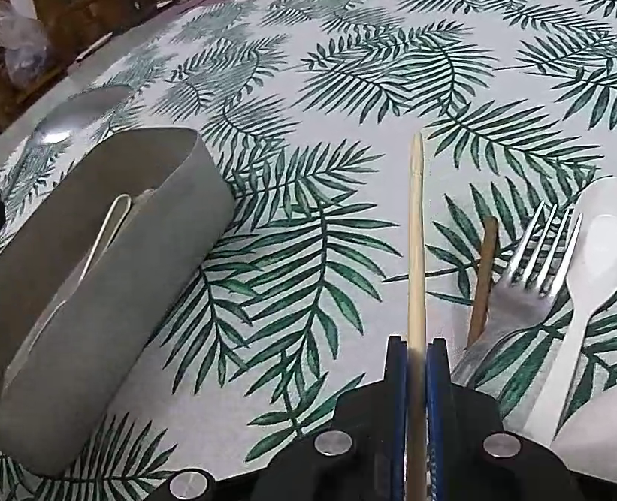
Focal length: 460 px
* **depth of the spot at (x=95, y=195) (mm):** 322
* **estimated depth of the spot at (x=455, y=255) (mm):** 207
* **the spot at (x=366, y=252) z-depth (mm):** 228
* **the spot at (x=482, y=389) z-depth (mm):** 159
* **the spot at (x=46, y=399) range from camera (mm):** 187
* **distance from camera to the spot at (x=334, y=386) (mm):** 184
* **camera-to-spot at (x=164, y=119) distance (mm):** 445
